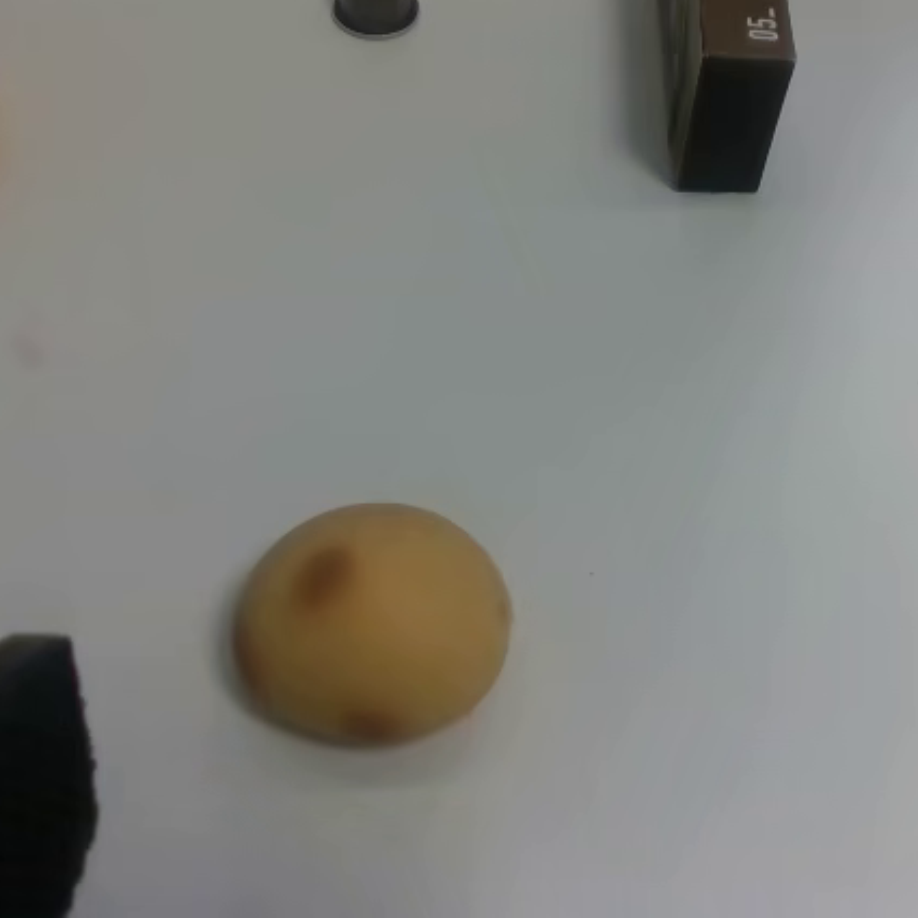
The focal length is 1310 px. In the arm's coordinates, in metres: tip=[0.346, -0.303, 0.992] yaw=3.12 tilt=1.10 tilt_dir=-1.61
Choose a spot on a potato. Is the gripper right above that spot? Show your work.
Potato: pixel (372, 623)
Where the gripper would land: below the image
Error right in the image ≈ -0.051 m
Error up in the image ≈ 0.124 m
Image right, in the arm's axes = (cos(yaw), sin(yaw)) = (cos(3.12), sin(3.12)) = (-1.000, 0.022)
Image up, in the arm's axes = (-sin(yaw), cos(yaw)) = (-0.022, -1.000)
Move = error right · image right + error up · image up = -0.051 · (-1.000, 0.022) + 0.124 · (-0.022, -1.000) = (0.048, -0.125) m
Target = tip + move = (0.346, -0.303) + (0.048, -0.125) = (0.394, -0.428) m
Distance to move = √(0.048² + (-0.125)²) = 0.134 m
Lined up (within 0.02 m)? 0.134 ≥ 0.02, so no
